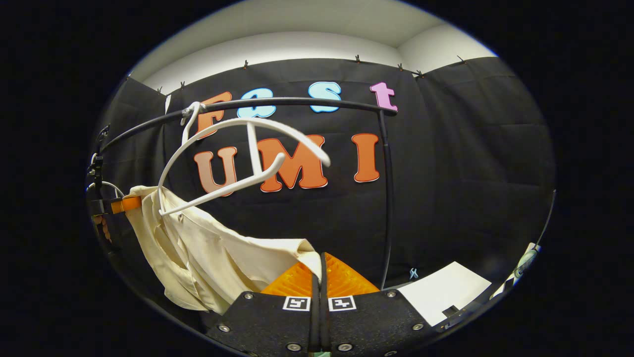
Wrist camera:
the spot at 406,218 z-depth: 40.4 in
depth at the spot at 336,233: 38.9 in
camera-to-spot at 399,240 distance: 41.0 in
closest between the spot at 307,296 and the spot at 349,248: The spot at 307,296
